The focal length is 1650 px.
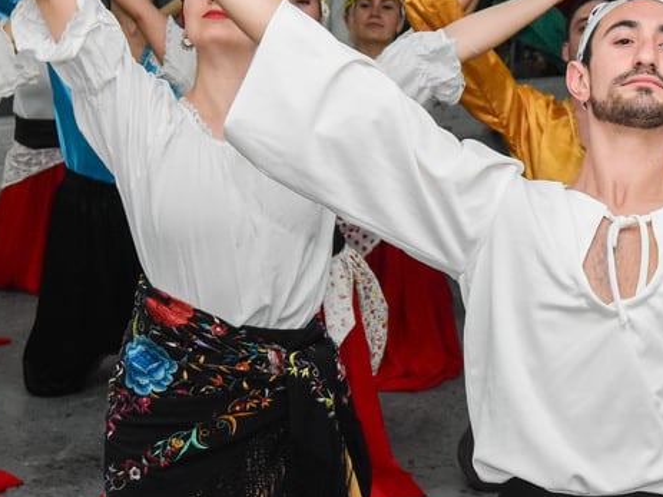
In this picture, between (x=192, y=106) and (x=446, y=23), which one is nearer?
(x=192, y=106)

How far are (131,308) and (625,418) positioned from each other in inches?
128

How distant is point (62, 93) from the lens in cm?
534

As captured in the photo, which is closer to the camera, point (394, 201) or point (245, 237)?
point (394, 201)

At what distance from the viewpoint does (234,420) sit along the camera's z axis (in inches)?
120

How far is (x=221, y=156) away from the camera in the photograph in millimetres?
3013

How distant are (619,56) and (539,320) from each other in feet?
1.63

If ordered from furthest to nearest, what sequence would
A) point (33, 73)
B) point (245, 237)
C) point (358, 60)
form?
point (33, 73) → point (245, 237) → point (358, 60)

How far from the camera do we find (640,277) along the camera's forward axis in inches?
84.8

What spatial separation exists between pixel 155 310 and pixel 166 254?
13 centimetres

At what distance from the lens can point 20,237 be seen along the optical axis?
6.47 metres

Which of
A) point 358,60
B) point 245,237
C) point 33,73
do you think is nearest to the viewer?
point 358,60

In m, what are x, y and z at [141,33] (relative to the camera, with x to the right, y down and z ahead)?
(-0.60, -0.69, 5.39)

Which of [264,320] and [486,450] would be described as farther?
[264,320]

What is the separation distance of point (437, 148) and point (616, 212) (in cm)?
28

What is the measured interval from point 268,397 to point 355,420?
255 mm

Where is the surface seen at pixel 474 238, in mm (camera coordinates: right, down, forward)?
(191, -13, 2207)

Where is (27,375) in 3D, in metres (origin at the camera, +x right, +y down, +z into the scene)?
(-0.91, 0.39, 5.18)

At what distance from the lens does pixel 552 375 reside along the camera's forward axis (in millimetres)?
2151

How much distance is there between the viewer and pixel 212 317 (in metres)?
3.07

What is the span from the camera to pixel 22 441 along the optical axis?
15.4ft

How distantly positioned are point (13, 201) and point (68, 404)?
156 cm

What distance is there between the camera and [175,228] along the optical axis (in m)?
3.02
